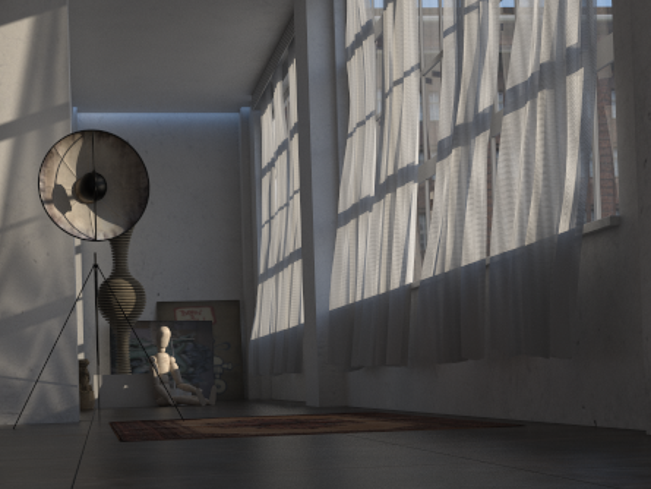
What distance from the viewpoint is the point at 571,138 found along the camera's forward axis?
18.1 feet

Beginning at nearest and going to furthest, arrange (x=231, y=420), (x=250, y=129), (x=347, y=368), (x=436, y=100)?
1. (x=231, y=420)
2. (x=436, y=100)
3. (x=347, y=368)
4. (x=250, y=129)

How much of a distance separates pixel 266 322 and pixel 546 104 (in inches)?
382

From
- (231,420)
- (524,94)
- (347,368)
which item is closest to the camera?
(524,94)

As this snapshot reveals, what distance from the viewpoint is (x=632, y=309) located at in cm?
516

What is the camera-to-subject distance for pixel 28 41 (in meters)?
9.03

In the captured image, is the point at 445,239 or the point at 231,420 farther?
the point at 231,420

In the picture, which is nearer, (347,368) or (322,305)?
(347,368)

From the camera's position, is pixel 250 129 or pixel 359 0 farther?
pixel 250 129

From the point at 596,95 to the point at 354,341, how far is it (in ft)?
14.2

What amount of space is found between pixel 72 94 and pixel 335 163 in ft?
20.7

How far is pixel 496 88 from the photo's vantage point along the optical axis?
7295 mm

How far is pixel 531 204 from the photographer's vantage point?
5.71 m

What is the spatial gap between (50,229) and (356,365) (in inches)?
97.9

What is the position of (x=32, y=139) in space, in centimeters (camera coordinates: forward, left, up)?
(895, 201, 71)

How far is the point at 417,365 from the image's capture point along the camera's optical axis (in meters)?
8.64

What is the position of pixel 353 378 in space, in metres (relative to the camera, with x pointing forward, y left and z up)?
(10.85, -0.23, -1.13)

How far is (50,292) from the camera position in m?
8.86

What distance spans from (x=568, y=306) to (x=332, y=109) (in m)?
6.45

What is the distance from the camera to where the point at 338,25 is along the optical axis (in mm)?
11492

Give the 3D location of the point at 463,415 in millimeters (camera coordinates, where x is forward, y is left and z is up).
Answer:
(7571, -808, -1002)

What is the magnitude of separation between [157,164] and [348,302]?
8.20m

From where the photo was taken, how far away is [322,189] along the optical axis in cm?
1140
